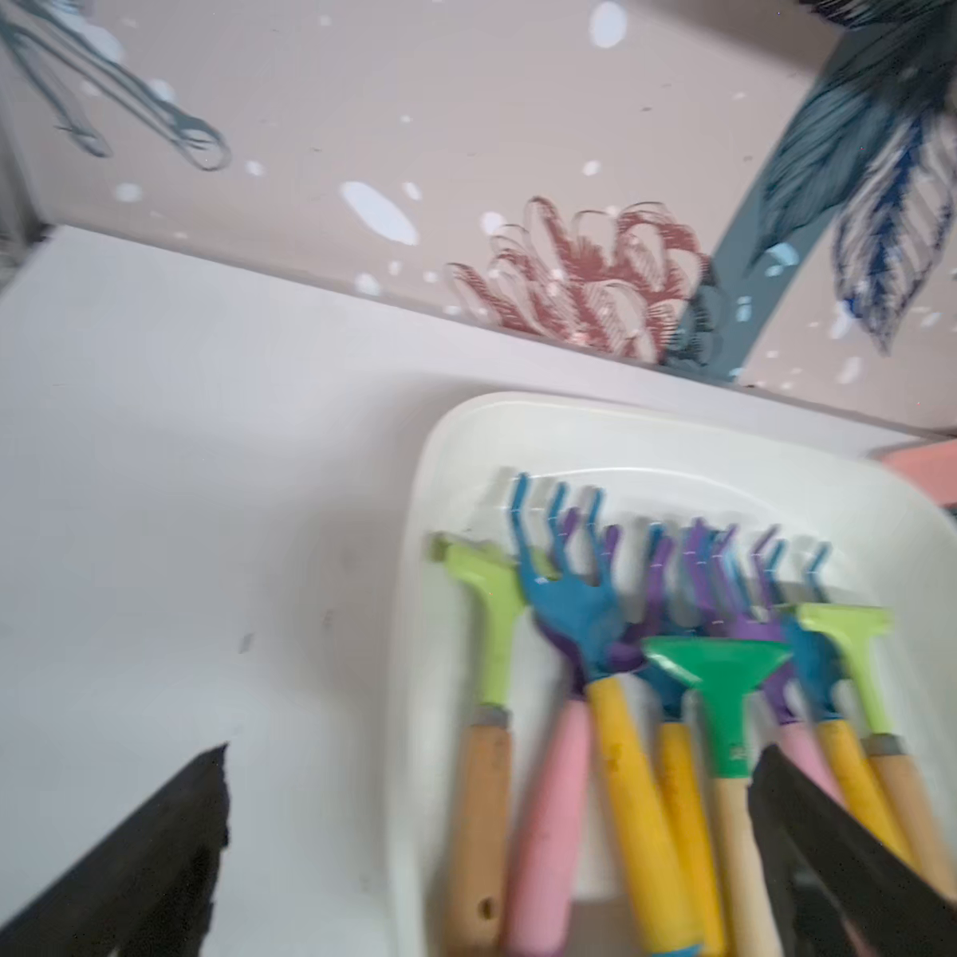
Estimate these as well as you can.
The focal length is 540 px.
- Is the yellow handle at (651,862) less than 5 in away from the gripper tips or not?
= No.
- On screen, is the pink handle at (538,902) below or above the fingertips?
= Below.
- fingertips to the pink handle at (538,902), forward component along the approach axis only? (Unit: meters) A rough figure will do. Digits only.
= 0.06
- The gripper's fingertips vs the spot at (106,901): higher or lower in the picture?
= Higher.
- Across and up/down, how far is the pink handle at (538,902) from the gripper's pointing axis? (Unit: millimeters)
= 20 to the right, 161 down
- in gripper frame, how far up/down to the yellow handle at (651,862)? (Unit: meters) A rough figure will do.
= 0.15 down
